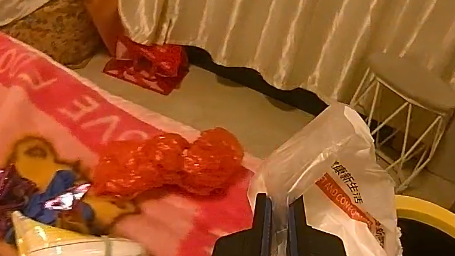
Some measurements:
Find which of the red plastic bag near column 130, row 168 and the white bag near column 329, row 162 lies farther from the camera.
The red plastic bag
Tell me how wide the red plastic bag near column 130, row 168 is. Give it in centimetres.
About 5.1 cm
